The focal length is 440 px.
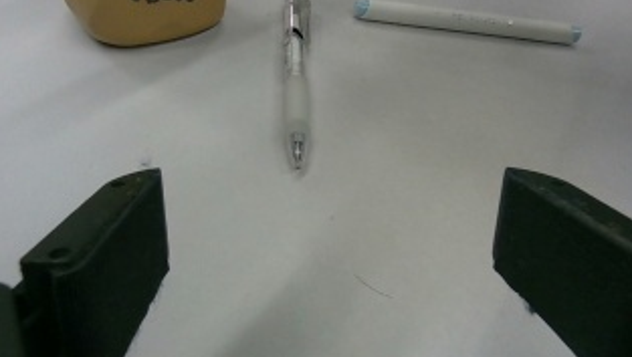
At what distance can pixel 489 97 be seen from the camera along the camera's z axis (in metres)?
0.245

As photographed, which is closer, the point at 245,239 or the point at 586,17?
the point at 245,239

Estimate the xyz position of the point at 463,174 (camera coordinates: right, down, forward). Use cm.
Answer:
(6.8, -0.2, 20.5)

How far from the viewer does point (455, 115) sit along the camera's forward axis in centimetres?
23.1

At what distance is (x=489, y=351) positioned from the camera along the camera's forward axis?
0.504ft

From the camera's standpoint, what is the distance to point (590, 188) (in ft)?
0.694

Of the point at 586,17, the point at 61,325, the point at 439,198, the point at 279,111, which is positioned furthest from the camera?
the point at 586,17

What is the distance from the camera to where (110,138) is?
188mm

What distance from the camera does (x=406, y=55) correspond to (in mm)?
260

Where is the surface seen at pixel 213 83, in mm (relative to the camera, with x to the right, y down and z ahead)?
(-53, -48, 220)

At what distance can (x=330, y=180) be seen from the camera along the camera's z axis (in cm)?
19.1

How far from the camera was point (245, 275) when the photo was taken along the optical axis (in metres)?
0.158

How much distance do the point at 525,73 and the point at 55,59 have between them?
0.264m

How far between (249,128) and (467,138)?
10.8cm

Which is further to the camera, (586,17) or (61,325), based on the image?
(586,17)

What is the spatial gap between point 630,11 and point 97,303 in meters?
0.418
